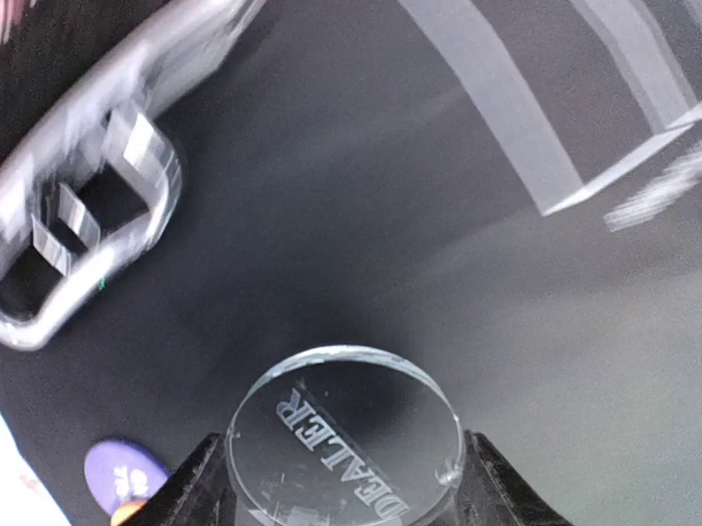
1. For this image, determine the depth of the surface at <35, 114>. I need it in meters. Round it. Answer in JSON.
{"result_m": 0.11}
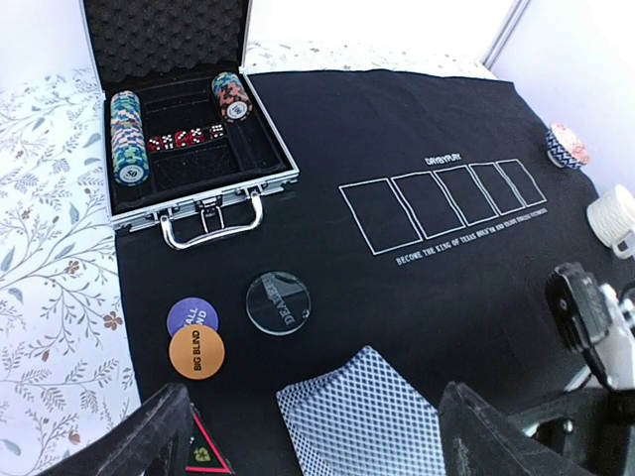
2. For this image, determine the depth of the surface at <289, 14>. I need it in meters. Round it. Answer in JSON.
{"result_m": 0.53}
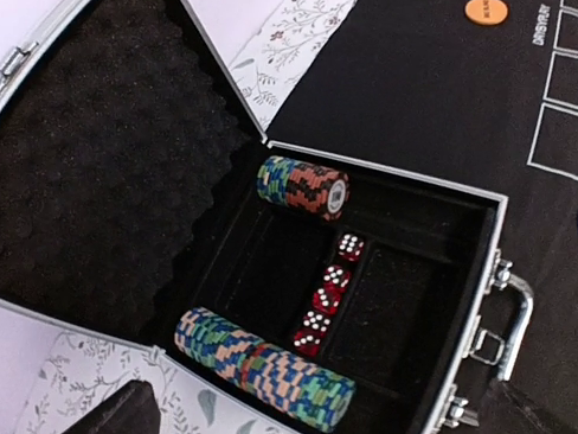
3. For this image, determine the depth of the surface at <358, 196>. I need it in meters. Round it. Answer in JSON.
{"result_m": 0.32}
